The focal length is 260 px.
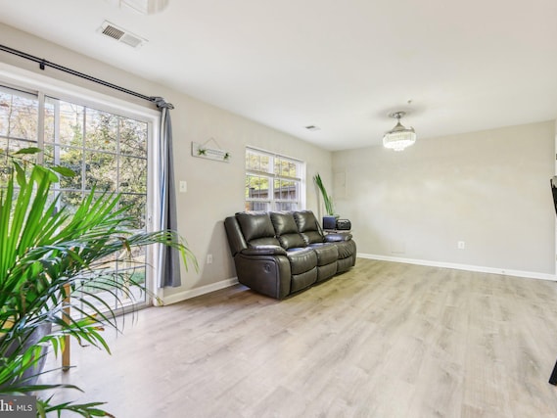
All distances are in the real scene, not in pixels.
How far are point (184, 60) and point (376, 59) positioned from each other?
1.73 metres

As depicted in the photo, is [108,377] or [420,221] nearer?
[108,377]

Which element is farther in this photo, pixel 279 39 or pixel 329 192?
pixel 329 192

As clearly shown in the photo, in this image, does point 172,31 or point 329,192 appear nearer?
point 172,31

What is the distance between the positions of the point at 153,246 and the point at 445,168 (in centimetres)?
485

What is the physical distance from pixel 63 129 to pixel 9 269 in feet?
7.31

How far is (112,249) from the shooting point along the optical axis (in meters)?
0.77

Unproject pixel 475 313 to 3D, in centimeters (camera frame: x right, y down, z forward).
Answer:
(197, 105, 255)

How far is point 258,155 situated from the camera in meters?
4.26

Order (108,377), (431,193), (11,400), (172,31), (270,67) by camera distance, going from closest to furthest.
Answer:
(11,400), (108,377), (172,31), (270,67), (431,193)

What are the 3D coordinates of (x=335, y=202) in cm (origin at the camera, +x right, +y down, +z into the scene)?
(132, -16, 597)

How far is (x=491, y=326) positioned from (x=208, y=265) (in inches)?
118

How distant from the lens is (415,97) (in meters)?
3.06

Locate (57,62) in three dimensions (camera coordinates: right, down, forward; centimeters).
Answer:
(-183, -121, 217)

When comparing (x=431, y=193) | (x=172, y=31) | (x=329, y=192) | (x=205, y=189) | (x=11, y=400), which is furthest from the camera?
(x=329, y=192)

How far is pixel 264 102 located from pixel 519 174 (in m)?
4.08

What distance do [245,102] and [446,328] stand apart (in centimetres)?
324

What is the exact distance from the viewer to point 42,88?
2126 mm

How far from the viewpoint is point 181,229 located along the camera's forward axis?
2989mm

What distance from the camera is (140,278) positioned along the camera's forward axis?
9.32 ft

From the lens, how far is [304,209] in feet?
16.6

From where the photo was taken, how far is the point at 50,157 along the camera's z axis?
221 cm

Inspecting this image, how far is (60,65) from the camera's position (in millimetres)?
2175
